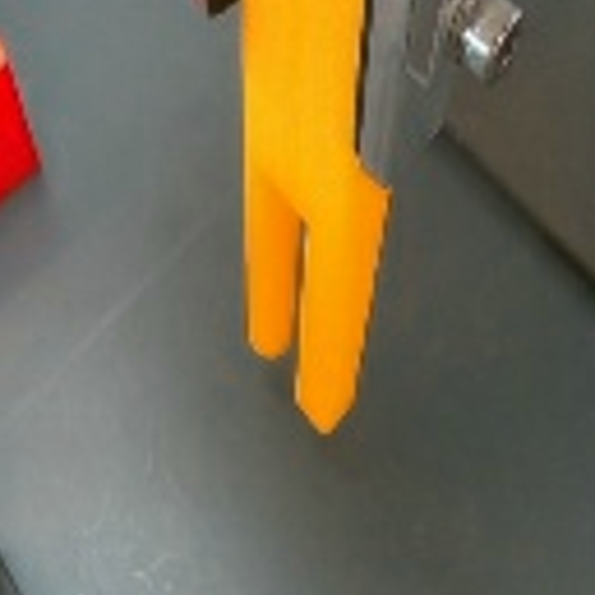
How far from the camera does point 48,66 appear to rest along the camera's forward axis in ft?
1.04

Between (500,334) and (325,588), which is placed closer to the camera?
(325,588)

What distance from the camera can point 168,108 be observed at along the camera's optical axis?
0.31 meters

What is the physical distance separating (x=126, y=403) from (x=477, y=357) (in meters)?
0.13

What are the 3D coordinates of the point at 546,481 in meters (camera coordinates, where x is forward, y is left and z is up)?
(0.256, -0.086, -0.047)

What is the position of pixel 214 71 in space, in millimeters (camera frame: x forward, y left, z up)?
(320, 38, 77)

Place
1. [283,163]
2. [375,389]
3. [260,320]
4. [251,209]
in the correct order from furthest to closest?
[375,389] → [260,320] → [251,209] → [283,163]

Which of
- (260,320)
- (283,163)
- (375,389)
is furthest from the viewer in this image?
(375,389)

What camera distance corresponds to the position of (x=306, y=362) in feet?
0.69

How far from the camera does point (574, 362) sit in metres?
0.27

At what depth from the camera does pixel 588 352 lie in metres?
0.28

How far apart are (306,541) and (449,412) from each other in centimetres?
6.2

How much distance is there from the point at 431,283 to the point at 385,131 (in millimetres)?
167

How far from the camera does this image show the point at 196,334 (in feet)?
0.89

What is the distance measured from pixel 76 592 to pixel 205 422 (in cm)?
5.8

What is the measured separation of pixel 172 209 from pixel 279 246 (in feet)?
0.35

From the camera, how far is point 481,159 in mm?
295

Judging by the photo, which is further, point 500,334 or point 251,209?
point 500,334

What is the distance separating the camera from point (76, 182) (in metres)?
0.29

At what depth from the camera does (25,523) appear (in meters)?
0.24

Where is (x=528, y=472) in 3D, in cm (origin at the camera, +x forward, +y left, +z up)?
(25.7, -8.0, -4.5)

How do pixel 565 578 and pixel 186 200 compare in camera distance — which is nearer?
pixel 565 578

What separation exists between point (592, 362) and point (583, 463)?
0.101ft
